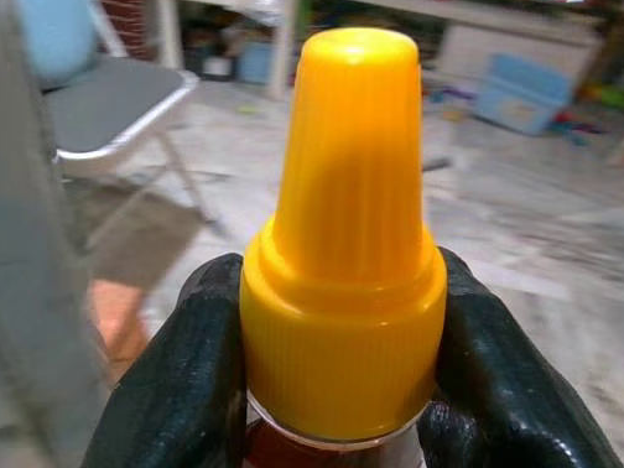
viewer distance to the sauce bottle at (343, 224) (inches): 2
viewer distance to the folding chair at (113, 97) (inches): 37
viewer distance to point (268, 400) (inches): 3
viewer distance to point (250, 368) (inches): 3
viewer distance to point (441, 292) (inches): 3
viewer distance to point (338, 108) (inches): 2
